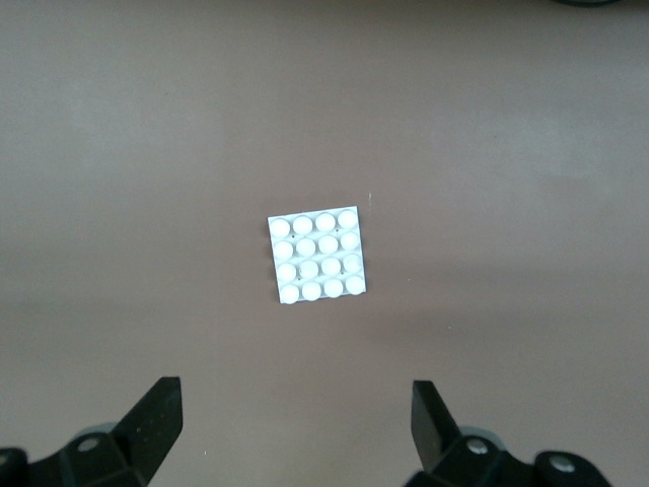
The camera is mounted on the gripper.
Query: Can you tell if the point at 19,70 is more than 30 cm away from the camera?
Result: yes
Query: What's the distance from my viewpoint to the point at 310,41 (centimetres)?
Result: approximately 52.6 cm
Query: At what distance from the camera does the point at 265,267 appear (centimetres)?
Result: approximately 57.4 cm
